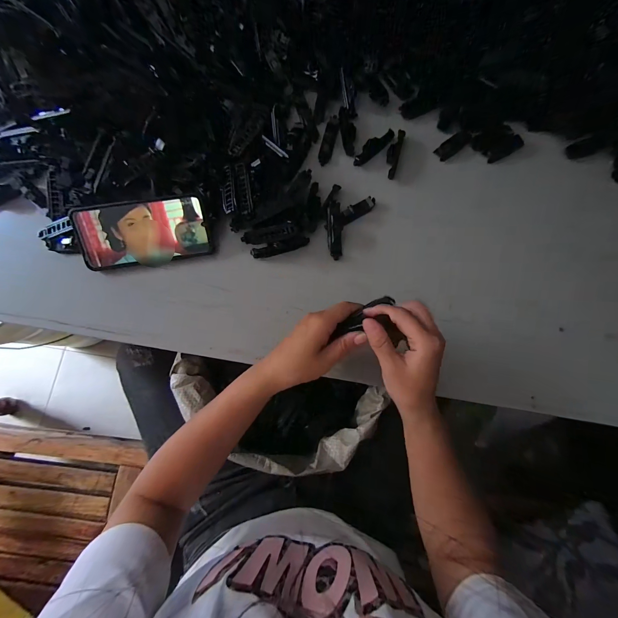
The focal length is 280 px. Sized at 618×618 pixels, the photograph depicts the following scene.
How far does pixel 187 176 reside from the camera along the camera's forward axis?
392 mm

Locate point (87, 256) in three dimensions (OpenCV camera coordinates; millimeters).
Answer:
(-296, -70, 377)

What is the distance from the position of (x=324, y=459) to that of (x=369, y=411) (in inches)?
4.13

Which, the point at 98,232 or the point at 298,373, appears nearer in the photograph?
the point at 298,373

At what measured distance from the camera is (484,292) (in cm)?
39.6

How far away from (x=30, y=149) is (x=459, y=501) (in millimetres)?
675

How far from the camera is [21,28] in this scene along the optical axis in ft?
1.193

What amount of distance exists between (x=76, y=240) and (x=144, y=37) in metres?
0.307

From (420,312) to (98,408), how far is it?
1155mm

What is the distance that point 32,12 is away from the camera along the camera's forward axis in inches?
14.58

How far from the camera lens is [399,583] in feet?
0.847

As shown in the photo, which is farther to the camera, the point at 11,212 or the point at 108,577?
the point at 11,212

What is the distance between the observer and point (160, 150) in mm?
388

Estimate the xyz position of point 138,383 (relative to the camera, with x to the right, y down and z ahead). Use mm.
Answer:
(-304, 133, 504)

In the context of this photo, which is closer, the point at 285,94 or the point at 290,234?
the point at 290,234

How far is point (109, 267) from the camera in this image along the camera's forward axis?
38.7cm

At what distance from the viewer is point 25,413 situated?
0.943 m

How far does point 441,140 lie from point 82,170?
0.518m

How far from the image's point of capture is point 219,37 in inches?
16.46

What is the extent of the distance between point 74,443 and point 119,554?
0.544m

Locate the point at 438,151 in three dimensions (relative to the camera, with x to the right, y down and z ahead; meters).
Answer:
(0.200, -0.244, 0.437)
